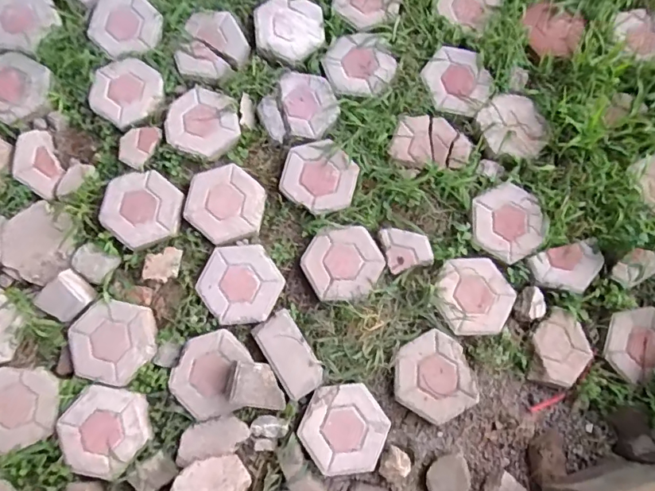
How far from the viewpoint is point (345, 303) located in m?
1.197

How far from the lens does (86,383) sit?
1.151m

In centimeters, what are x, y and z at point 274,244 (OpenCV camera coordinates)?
(-14.4, -0.3, 128.3)

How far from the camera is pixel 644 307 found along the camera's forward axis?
121.8cm

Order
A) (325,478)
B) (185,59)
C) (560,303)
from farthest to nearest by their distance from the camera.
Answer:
1. (185,59)
2. (560,303)
3. (325,478)

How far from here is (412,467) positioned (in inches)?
44.56

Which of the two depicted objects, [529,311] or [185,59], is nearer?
[529,311]

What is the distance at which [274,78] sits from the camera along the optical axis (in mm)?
1359

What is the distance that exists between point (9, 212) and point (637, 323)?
1661 mm

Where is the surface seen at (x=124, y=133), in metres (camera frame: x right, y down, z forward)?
(-0.572, -0.314, 1.329)

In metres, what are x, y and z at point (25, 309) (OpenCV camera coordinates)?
(-0.762, 0.162, 1.193)

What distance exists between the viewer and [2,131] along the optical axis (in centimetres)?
133.1

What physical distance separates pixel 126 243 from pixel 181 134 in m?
0.335

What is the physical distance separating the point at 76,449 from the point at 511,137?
136.4 centimetres

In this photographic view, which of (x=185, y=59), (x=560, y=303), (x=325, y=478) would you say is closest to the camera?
(x=325, y=478)

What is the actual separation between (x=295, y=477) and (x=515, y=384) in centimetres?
59.1

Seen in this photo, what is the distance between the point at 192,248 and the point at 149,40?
64.8 cm

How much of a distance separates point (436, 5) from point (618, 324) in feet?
3.357

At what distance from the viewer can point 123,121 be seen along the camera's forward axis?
1331 mm

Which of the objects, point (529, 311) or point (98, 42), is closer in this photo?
point (529, 311)

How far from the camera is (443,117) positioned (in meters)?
1.318

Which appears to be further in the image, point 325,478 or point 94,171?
point 94,171

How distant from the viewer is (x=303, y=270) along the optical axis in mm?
1256
